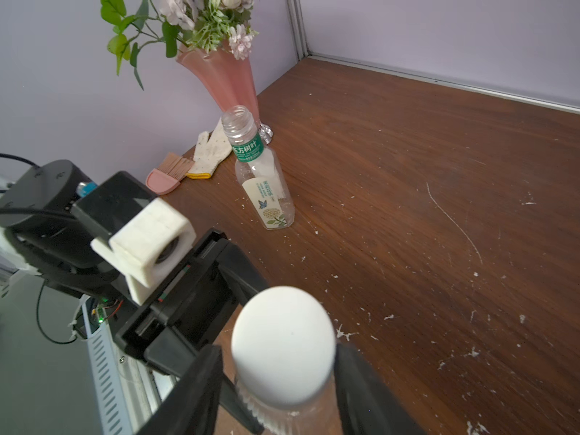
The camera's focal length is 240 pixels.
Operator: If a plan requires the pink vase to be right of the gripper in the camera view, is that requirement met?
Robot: No.
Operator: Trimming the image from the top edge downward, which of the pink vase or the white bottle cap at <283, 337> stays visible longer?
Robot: The white bottle cap.
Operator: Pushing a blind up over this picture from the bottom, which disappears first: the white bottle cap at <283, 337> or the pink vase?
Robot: The white bottle cap.
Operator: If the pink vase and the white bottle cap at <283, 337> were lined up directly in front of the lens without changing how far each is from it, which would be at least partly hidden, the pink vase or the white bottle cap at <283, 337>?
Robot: The pink vase.
